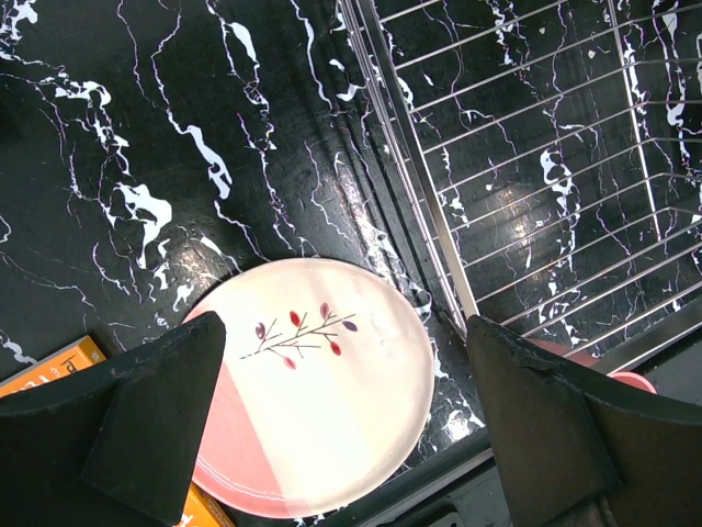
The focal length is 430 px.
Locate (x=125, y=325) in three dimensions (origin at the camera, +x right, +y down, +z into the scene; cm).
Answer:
(-15.9, 4.1, 29.8)

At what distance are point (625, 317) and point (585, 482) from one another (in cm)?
38.8

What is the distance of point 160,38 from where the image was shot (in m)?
0.271

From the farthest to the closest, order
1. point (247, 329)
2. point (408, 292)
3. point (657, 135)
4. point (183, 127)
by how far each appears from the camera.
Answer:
point (657, 135)
point (408, 292)
point (247, 329)
point (183, 127)

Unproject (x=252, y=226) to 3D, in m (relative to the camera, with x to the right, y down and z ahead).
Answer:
(-0.071, -0.029, 0.306)

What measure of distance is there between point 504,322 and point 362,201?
16.4cm

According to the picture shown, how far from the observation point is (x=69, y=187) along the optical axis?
27.5cm

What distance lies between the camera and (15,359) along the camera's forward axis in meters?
0.286

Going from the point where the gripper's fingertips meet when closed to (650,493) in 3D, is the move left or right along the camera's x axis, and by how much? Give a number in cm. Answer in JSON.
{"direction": "right", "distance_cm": 4.6}

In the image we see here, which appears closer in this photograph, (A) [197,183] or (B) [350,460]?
(A) [197,183]

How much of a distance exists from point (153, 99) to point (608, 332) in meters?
0.420

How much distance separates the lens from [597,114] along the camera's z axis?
1.160 ft

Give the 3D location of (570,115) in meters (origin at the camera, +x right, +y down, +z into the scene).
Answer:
(0.179, -0.124, 0.348)

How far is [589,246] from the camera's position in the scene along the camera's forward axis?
14.77 inches

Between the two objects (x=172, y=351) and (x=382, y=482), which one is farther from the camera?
(x=382, y=482)

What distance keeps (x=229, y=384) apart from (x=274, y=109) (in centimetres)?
20.0

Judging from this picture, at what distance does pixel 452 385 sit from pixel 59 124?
13.68 inches

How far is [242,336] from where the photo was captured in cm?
31.1

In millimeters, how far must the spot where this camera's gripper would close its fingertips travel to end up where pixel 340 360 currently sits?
191

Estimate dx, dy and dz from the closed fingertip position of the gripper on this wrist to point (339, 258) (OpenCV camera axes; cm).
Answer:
(-0.8, -2.6, 17.6)

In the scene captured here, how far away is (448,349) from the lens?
0.361 meters

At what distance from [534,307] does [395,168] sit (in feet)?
0.572

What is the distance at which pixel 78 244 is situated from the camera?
28.2 centimetres

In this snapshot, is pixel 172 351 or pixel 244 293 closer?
pixel 172 351

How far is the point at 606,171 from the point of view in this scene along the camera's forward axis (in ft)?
1.199

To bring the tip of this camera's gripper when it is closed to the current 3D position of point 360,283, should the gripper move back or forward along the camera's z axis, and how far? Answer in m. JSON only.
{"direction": "forward", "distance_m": 0.173}

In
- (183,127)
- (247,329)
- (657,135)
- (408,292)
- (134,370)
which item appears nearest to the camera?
(134,370)
